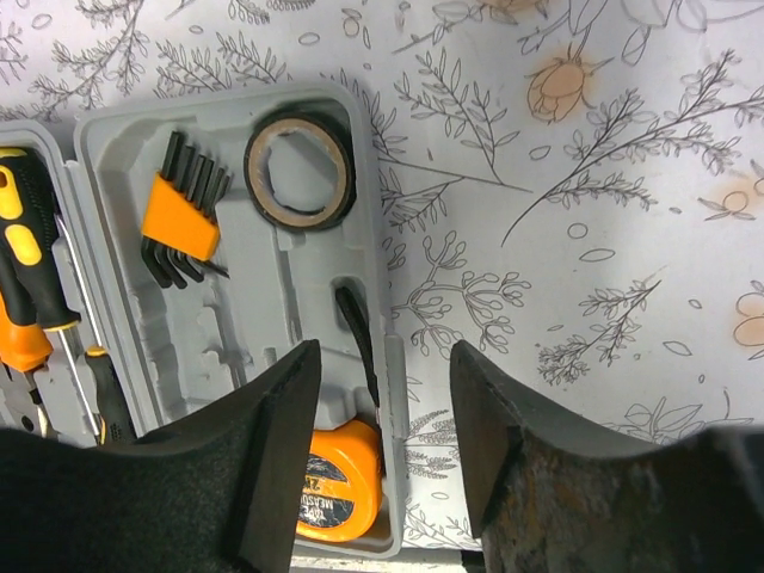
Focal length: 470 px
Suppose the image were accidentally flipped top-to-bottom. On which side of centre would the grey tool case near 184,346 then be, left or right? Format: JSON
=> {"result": "left"}
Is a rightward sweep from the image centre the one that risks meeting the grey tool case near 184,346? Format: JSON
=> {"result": "no"}
